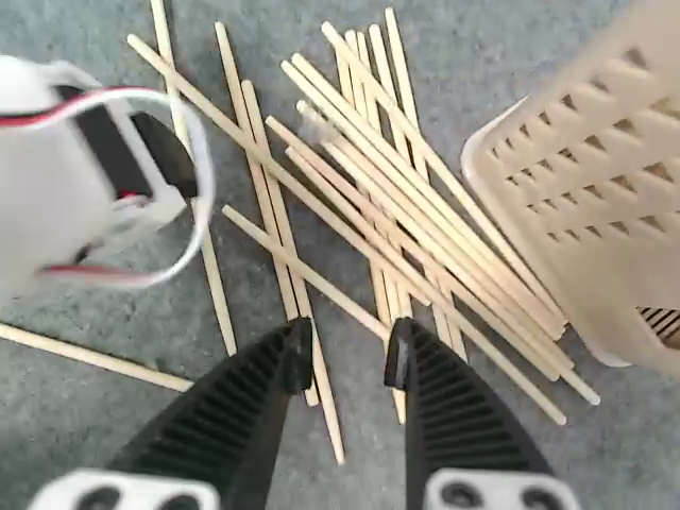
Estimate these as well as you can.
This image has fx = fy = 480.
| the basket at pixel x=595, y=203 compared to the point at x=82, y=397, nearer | basket at pixel x=595, y=203 |
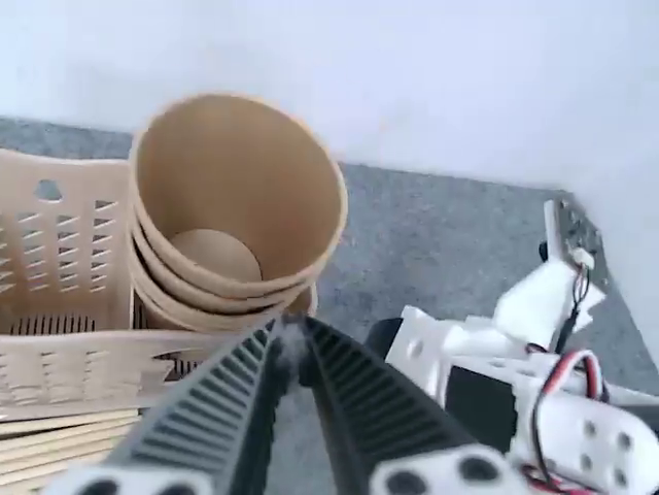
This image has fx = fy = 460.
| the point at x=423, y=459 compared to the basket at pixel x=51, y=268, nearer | point at x=423, y=459 |
